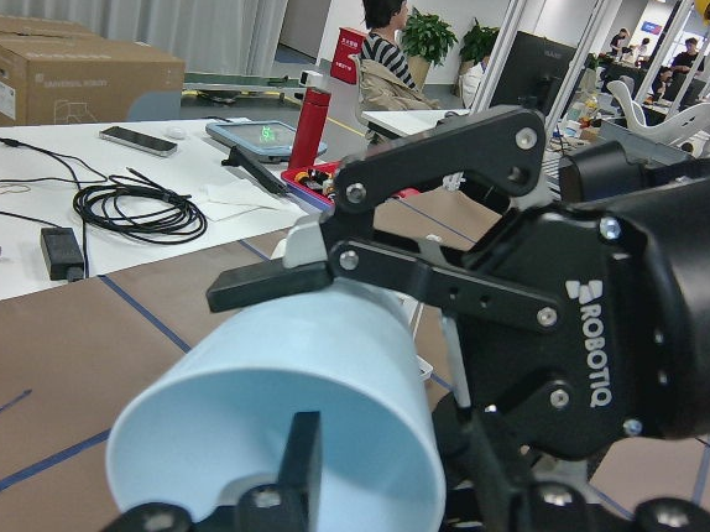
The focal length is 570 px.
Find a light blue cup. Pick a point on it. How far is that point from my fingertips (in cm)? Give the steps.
Where the fingertips would meet: pixel (406, 443), depth ~ 16.0 cm
Light blue cup: pixel (201, 438), depth ~ 17.0 cm
Ahead = object depth - fingertip depth = 17.0 - 16.0 = 1.0 cm
Right of the fingertips ~ -6.0 cm
Down from the fingertips ~ 0.2 cm
Total distance = sqrt(ahead**2 + right**2 + down**2) = sqrt(1.0**2 + (-6.0)**2 + 0.2**2) = 6.1 cm
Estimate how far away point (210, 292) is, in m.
0.16
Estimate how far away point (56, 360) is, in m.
0.60
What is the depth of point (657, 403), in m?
0.16
